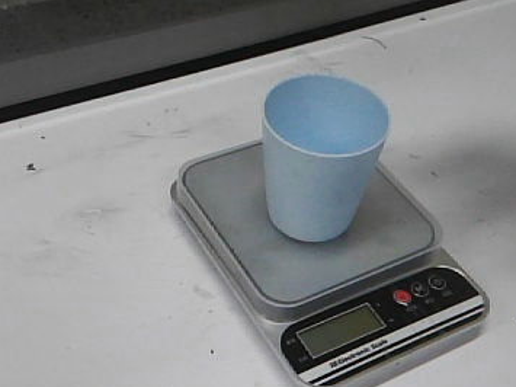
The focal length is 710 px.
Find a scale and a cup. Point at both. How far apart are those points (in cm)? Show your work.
Scale: pixel (356, 307), depth ≈ 44.7 cm
Cup: pixel (324, 125), depth ≈ 45.3 cm
Offset in the image plane ≈ 11.7 cm
Depth offset = 45.3 - 44.7 = 0.6 cm
Straight-line distance = √(offset in the image plane² + depth offset²) = √(11.7² + 0.6²) = 11.7 cm
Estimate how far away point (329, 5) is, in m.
0.67
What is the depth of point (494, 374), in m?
0.45
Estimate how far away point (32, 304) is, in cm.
45.9
